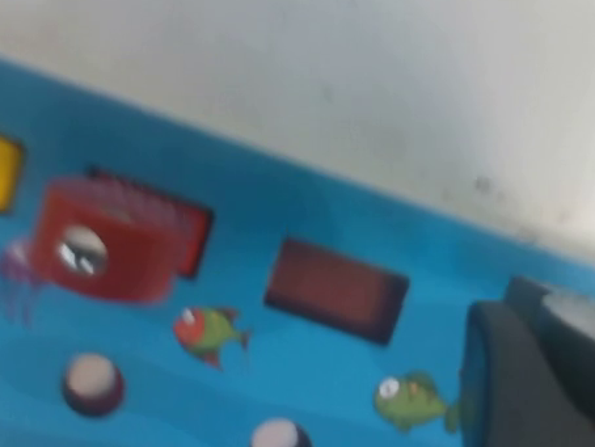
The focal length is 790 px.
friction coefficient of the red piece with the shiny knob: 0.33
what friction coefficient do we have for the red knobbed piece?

0.33

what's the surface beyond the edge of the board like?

Plain, whitish and blurry

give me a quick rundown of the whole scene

A blue board with cartoon fish printed on it lies tilted across the view, next to a plain whitish surface. On the board are a red piece with a shiny round knob, dark red rectangular shapes and a couple of round white-topped knobs. A dark, blurry part, probably the gripper, shows at the right edge.

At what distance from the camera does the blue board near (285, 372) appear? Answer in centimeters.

15.6 cm.

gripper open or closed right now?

Can't tell, too little of it shows

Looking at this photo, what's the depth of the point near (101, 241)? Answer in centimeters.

The camera is 11.7 cm from the point near (101, 241).

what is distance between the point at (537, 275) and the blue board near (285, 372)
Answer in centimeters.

Estimated: 5.2 cm.

